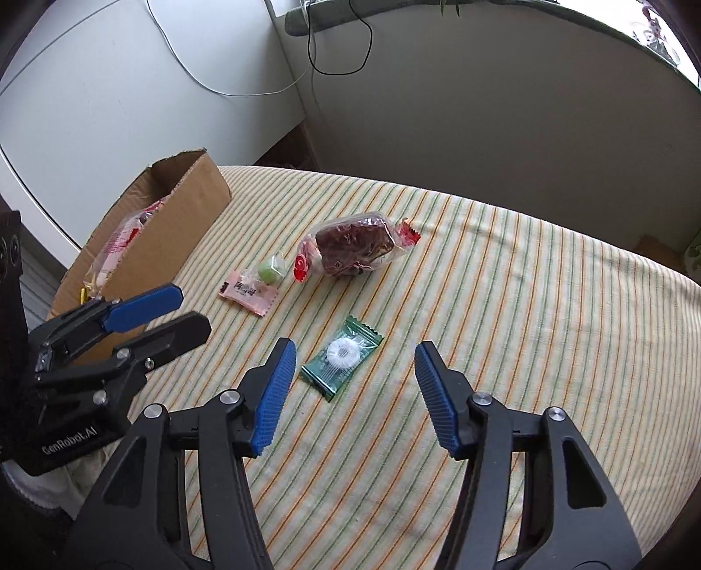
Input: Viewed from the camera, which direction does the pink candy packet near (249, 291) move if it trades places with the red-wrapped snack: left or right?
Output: right
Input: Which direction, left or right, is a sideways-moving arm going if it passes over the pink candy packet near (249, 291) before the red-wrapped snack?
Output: right
